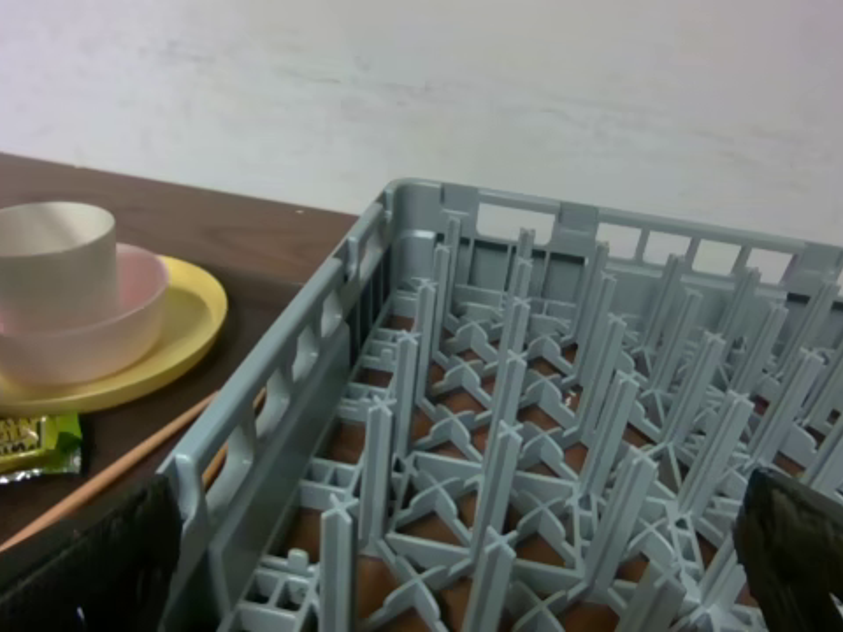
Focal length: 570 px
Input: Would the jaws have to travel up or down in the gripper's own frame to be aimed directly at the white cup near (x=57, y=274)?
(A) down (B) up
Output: A
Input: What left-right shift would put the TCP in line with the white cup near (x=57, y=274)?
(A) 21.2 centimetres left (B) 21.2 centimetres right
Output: A
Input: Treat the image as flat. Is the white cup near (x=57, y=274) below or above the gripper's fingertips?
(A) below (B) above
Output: B
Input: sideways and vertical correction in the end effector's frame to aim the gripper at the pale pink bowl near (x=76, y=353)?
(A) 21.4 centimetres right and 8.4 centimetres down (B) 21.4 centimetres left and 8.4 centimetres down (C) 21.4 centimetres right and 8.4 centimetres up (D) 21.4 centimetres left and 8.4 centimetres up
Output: B
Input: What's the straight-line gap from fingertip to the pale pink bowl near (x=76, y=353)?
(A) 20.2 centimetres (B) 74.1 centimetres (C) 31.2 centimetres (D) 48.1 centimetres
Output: C
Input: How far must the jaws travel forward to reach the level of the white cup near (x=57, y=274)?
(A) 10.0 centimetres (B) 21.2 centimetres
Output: B
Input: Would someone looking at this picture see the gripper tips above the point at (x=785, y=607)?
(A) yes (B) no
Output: A
